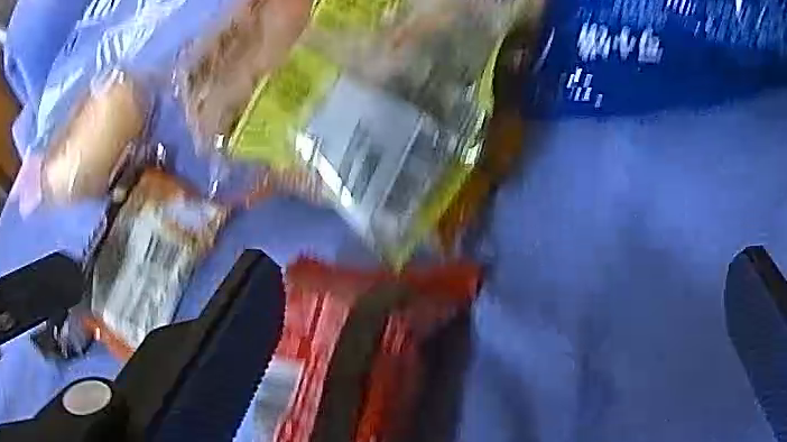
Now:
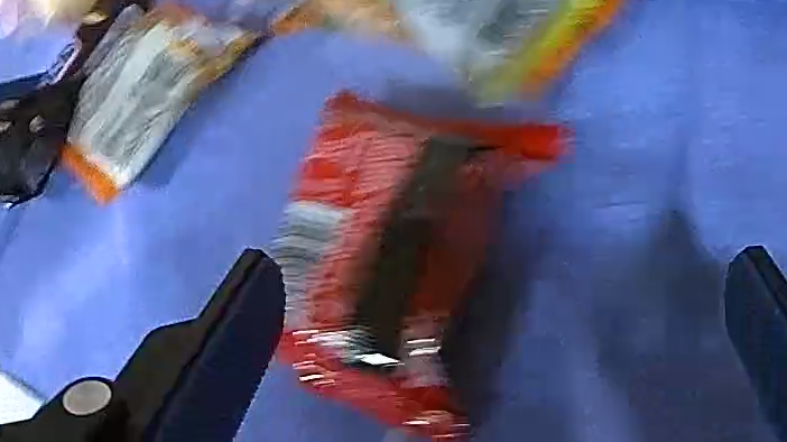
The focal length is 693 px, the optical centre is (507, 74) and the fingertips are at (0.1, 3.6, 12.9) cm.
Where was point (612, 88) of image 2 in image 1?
[519, 223]
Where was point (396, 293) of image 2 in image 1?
[348, 430]
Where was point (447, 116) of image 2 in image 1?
[391, 264]
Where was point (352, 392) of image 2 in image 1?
out of view
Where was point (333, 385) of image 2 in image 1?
out of view
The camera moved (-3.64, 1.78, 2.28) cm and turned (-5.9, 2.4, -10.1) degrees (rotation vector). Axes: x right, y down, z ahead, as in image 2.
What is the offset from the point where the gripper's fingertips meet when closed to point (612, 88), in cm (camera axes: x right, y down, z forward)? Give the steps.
Same point in image 1: (519, 223)
Lens distortion: small
Corrected for the turn = (519, 223) rotated by (5.9, -2.4, 10.1) degrees = (470, 147)
Disparity in x = 470 - 612 = -142 px
Pixels from centre = 470 - 507 = -37 px
Depth = (focal length * move right - pixels from centre * move ahead) / disparity = (693 * (-3.64) - (-37) * 2.28) / (-142) = (-2522.52 - (-84.36)) / (-142) = -2438.16 / (-142) = 17.2 cm
Right of the camera = (x - centre x) * depth / focal length = (612 - 507) * 17.2 / 693 = 2.6 cm
Down from the camera = (y - centre y) * depth / focal length = (88 - 74) * 17.2 / 693 = 0.3 cm
Offset = (right, down, depth) - fingertips = (2.6, 0.3, 17.2) - (0.1, 3.6, 12.9) = (2.5, -3.3, 4.3) cm
Between the fingers? no
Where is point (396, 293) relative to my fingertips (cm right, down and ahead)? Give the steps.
Same point in image 1: (348, 430)
Lens distortion: too large to triangulate
Estimated depth: about 13.1 cm
Right of the camera: about -2.2 cm
Down from the camera: about 4.3 cm
Offset = (right, down, depth) - fingertips = (-2.2, 4.3, 13.1) - (0.1, 3.6, 12.9) = (-2.3, 0.7, 0.2) cm
Between the fingers? maybe
